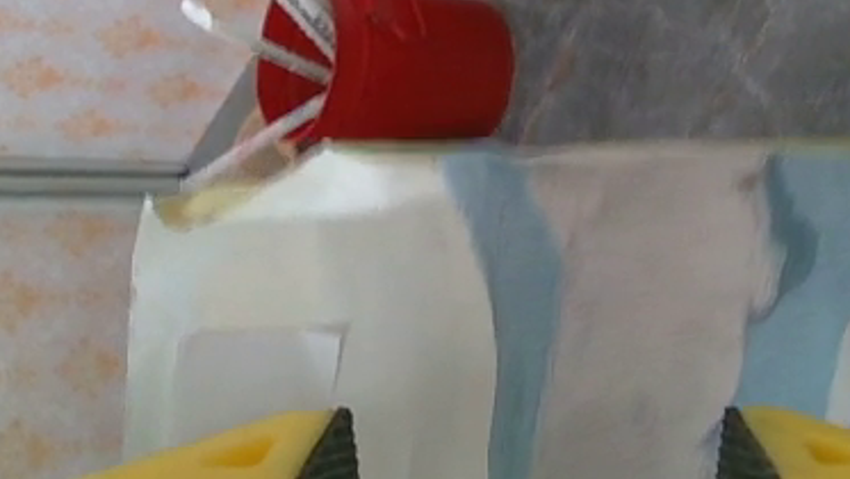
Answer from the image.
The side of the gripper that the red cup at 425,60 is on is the left.
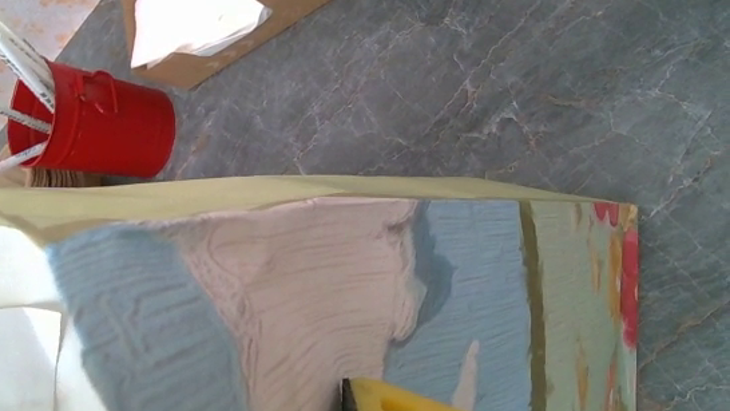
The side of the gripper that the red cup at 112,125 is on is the left.
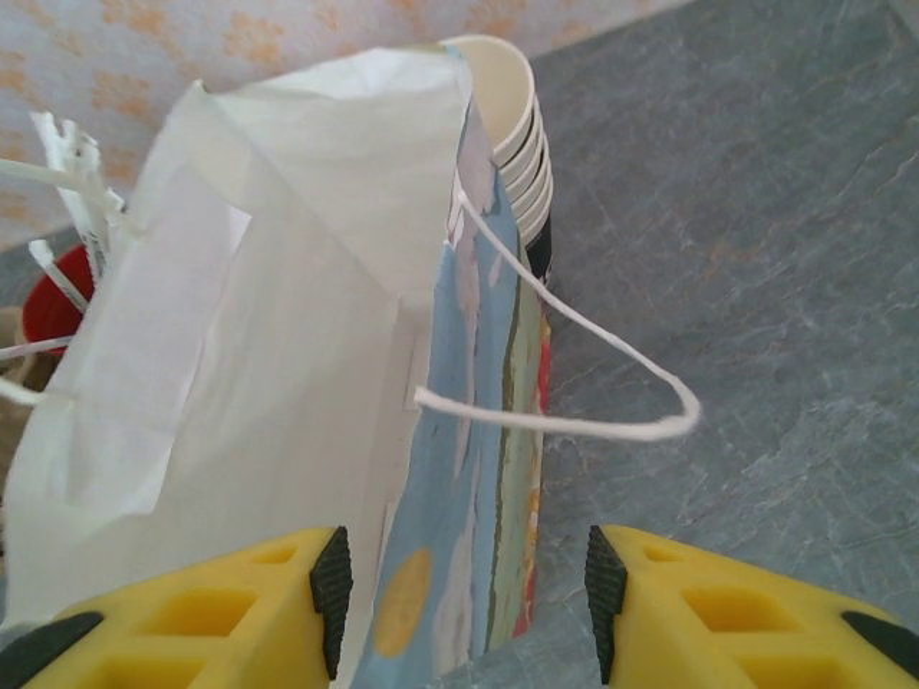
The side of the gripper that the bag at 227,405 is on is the left.
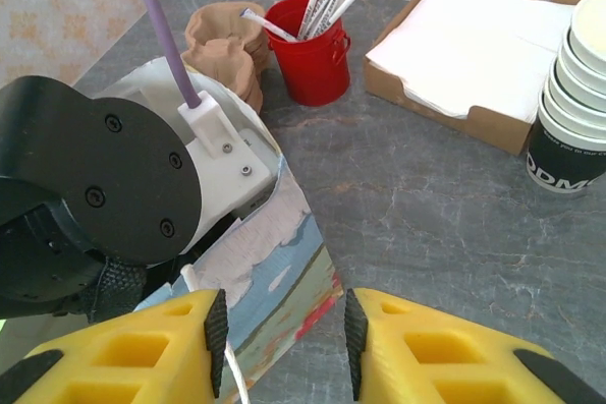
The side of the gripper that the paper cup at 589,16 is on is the right.
